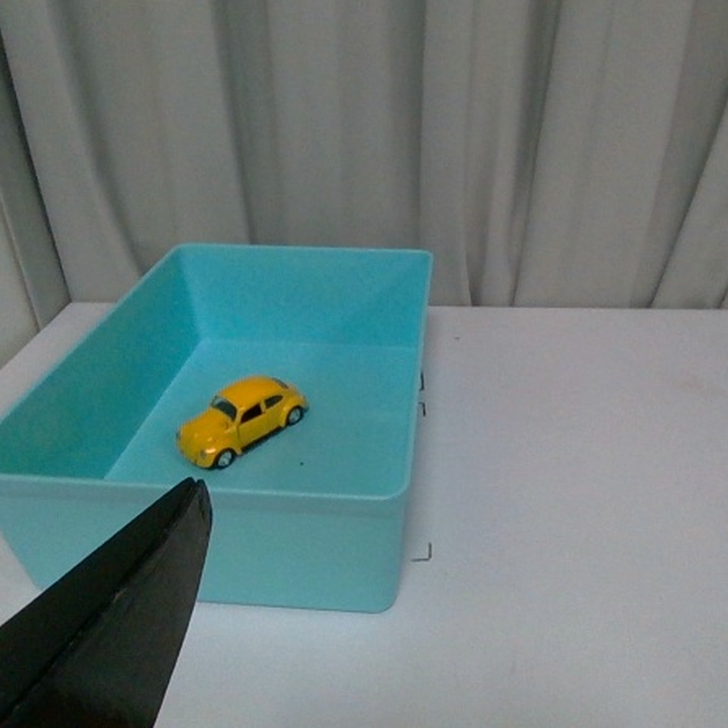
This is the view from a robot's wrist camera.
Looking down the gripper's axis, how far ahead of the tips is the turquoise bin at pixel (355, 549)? Roughly 6.5 inches.
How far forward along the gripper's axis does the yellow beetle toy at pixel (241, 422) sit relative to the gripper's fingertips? Roughly 11.8 inches.
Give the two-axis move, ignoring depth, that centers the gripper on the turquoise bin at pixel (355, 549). Left by 1.3 inches; down by 7.7 inches.
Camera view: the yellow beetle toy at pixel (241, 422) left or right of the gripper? Left.
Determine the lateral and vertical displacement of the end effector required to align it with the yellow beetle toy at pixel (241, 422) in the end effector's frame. Left by 4.9 inches; down by 8.3 inches.
